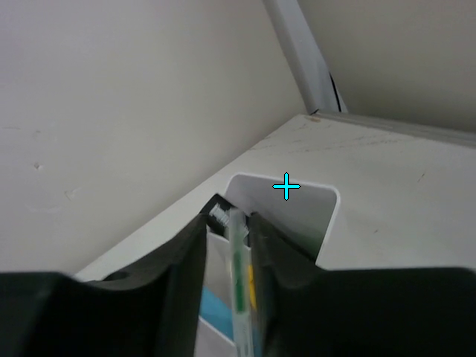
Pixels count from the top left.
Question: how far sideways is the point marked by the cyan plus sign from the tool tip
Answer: right 3.8 cm

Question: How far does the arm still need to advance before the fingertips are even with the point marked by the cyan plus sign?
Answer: 4.7 cm

